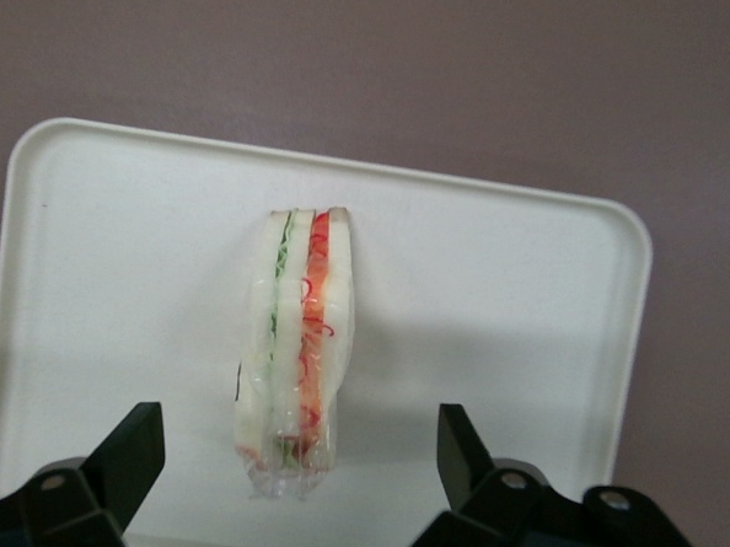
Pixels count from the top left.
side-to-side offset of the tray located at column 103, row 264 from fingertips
Left 12.9 cm.
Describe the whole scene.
A sandwich in clear plastic wrap lies on a white tray with rounded corners. The tray rests on a plain brownish-grey surface. Two black gripper fingers reach in from the bottom corners of the view.
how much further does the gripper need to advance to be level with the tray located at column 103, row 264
About 12.8 cm.
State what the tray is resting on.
A brownish-grey surface
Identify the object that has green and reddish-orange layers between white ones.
It is a sandwich wrapped in clear plastic.
